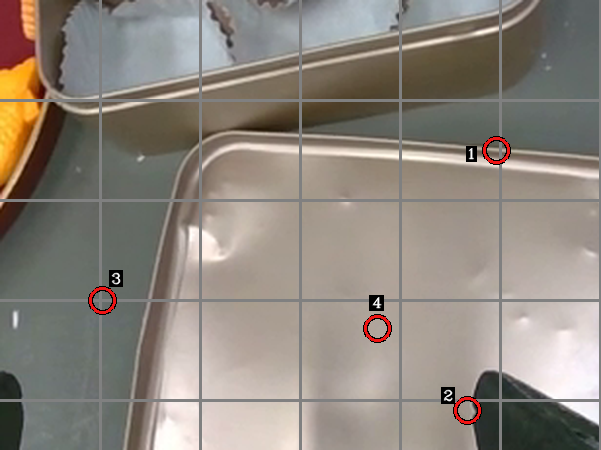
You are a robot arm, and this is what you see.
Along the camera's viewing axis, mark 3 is 0.322 m out.
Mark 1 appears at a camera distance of 0.297 m.
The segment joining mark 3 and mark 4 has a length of 0.118 m.
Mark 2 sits 0.280 m from the camera.
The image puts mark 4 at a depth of 0.293 m.
